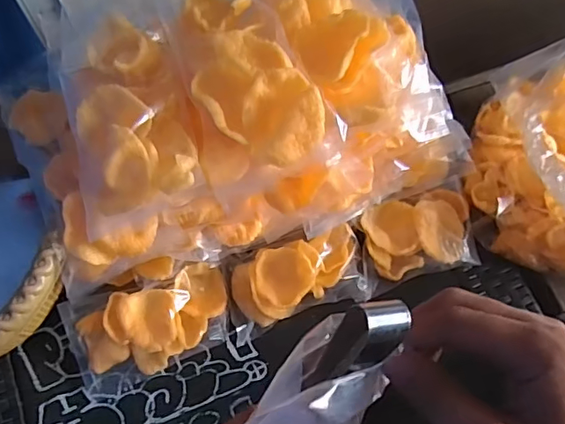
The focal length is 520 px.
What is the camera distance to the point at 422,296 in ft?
1.728

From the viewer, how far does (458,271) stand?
51.5cm

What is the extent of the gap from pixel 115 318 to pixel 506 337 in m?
0.338

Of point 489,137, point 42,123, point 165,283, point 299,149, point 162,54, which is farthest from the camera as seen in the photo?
point 489,137

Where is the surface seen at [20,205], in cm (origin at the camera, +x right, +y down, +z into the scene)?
(-25.8, -0.6, 49.5)

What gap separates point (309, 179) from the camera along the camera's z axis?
0.395m

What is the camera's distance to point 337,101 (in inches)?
14.80

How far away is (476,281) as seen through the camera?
20.00 inches

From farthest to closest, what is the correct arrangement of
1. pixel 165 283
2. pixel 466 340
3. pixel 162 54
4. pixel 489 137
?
pixel 489 137 → pixel 165 283 → pixel 162 54 → pixel 466 340

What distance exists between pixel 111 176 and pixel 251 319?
0.685 ft

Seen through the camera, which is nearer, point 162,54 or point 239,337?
point 162,54

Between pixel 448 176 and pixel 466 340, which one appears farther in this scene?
pixel 448 176

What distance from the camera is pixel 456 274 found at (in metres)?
0.515

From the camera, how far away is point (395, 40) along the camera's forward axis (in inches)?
15.65

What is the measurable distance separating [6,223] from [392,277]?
374mm

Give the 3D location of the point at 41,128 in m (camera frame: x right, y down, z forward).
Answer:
(-0.200, -0.069, 0.419)

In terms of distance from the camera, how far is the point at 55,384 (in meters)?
0.462

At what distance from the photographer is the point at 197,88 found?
13.52 inches

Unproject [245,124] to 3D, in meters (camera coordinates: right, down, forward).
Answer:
(-0.025, -0.058, 0.343)

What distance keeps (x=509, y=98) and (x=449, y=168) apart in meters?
0.082

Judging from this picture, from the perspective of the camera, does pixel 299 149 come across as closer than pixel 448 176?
Yes

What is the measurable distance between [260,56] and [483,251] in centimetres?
30.4

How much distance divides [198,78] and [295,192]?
112mm
